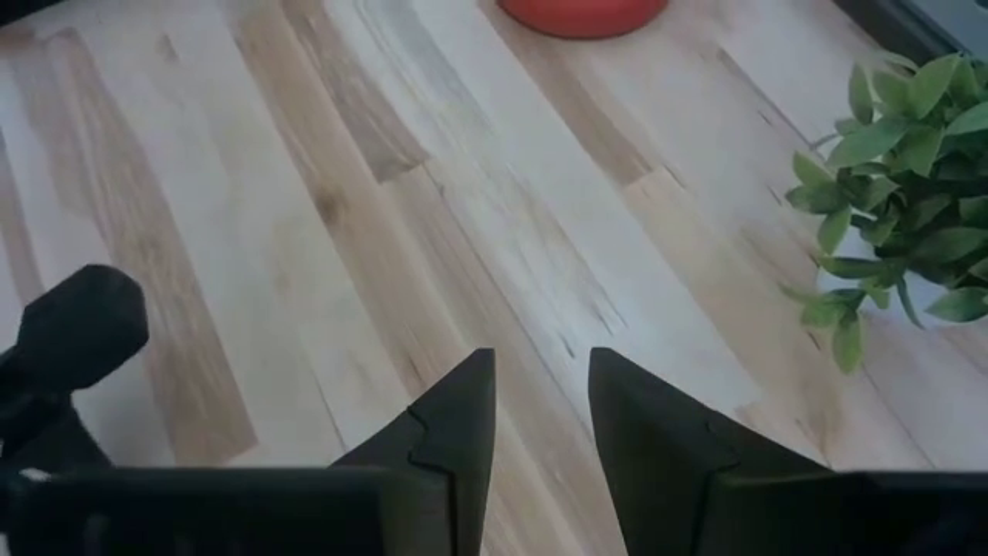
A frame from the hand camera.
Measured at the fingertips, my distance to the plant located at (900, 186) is 19 centimeters.
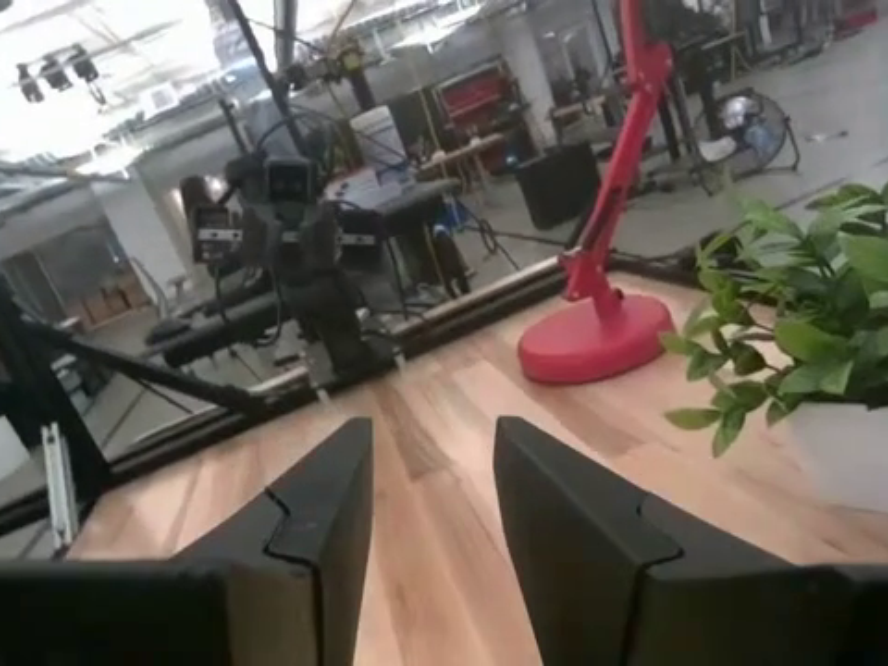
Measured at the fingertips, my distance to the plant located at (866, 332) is 23 centimeters.
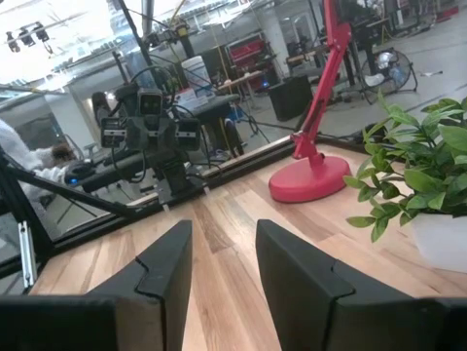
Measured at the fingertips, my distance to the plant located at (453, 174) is 24 centimeters.
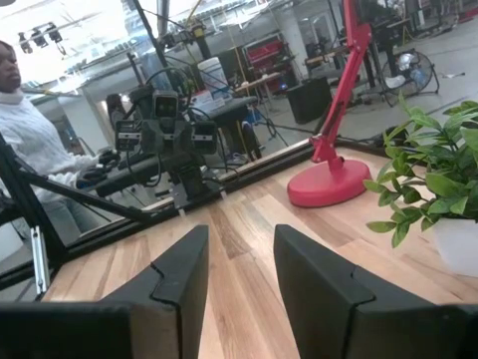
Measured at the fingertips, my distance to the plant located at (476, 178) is 24 centimeters.
